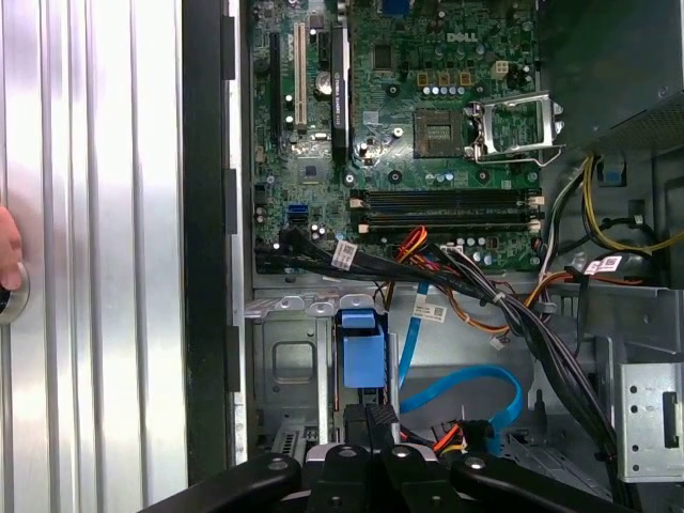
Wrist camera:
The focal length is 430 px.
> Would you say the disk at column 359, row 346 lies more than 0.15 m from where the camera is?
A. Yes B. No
A
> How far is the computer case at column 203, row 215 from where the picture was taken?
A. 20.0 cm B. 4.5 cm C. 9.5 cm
A
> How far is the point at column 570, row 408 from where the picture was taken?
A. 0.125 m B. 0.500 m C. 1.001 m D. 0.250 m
D
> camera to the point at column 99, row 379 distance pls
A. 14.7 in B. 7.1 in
A
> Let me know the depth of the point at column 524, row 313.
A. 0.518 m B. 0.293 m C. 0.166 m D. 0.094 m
B
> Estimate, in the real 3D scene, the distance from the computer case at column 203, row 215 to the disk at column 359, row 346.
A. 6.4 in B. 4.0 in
B
